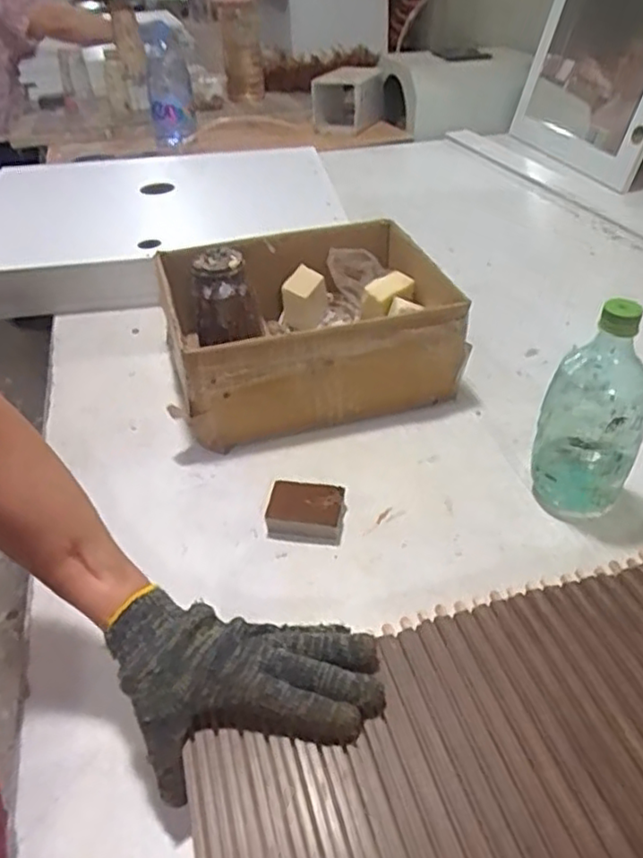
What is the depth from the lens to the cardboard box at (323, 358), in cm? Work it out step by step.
Opposite edges: (169, 354), (469, 306)
Actual span across the line of sight ≈ 36.5 cm
Span in the image = sqrt((469 - 169)^2 + (354 - 306)^2) = 304 px
Focal length ≈ 670 px
Distance from the camera = focal length * actual span / span in the image = 670 * 36.5 / 304 = 80.4 cm
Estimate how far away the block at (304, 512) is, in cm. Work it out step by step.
Opposite edges: (265, 512), (344, 512)
Actual span across the line of sight ≈ 7.6 cm
Span in the image = 344 - 265 = 79 px
Distance from the camera = focal length * actual span / span in the image = 670 * 7.6 / 79 = 64.5 cm
